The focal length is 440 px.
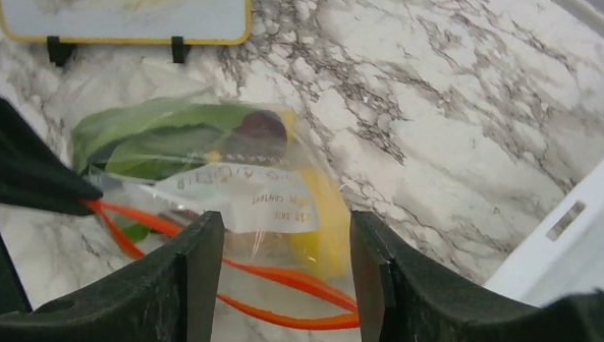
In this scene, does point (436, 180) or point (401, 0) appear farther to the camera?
point (401, 0)

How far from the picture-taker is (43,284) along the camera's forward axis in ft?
1.375

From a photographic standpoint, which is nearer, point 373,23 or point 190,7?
point 190,7

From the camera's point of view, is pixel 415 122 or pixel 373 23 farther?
pixel 373 23

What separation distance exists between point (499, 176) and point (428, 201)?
3.26 inches

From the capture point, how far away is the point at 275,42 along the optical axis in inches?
21.60

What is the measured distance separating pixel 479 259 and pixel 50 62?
0.541m

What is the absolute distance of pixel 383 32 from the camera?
0.554 meters

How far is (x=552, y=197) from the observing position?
447 millimetres

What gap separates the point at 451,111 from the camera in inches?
19.58

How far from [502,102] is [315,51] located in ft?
0.749

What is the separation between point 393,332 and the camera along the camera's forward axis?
0.275 feet

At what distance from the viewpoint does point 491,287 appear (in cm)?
26.5

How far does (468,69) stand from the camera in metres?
0.524

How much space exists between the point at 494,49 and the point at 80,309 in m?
0.568

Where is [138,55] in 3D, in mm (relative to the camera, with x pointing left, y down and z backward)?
(202, -143, -543)

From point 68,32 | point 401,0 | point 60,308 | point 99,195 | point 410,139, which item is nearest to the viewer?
point 60,308

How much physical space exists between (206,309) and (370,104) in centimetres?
41.2

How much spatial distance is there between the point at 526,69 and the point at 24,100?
0.596 meters

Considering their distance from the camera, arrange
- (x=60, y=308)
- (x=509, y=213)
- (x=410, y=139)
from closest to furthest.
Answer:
(x=60, y=308) < (x=509, y=213) < (x=410, y=139)

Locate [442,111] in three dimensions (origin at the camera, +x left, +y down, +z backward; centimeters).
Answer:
(-16.0, -6.8, -49.7)

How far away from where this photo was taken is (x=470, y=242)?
42.8 centimetres

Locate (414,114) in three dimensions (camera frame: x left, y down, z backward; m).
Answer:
(-0.127, -0.064, -0.496)
